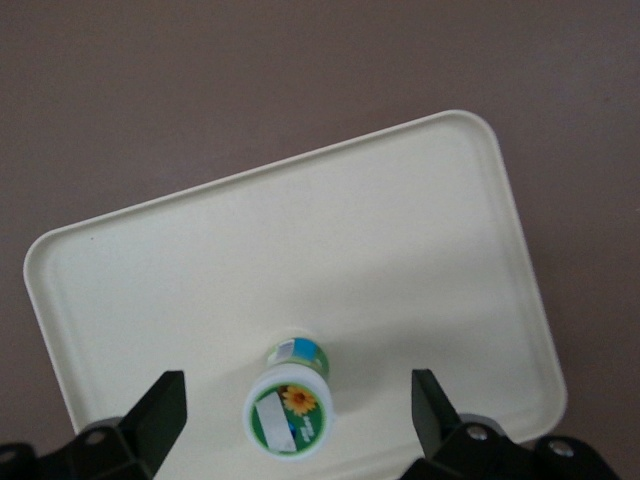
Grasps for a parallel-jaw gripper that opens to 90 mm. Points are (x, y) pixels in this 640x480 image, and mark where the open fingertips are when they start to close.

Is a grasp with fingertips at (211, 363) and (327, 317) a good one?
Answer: No

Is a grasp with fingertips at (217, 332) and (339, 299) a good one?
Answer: No

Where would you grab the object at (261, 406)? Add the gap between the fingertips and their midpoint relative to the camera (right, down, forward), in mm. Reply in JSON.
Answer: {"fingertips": [[236, 384], [347, 406]], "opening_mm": 77, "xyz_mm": [-22, 106, 262]}

